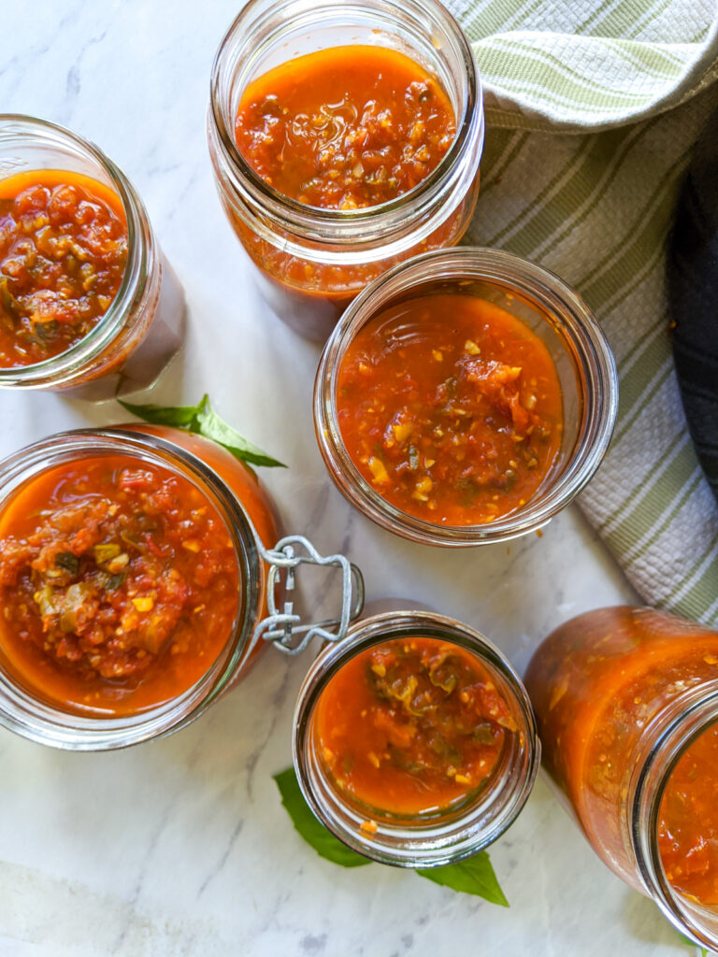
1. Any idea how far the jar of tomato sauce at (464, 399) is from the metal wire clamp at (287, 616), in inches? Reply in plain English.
The straight-line distance between the jar of tomato sauce at (464, 399) and the metal wire clamp at (287, 616) is 3.3 inches.
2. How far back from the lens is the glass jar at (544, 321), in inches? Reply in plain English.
The z-distance from the camera to the glass jar at (544, 321) is 14.3 inches.
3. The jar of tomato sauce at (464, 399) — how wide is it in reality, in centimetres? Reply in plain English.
The jar of tomato sauce at (464, 399) measures 9.1 centimetres across.
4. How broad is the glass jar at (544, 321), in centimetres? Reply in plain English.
In reality, the glass jar at (544, 321) is 9.1 centimetres wide.
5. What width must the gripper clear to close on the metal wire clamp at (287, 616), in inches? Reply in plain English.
In reality, the metal wire clamp at (287, 616) is 1.3 inches wide.
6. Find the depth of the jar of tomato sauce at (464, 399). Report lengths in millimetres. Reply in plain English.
From the viewpoint of this photo, the jar of tomato sauce at (464, 399) is 354 millimetres away.
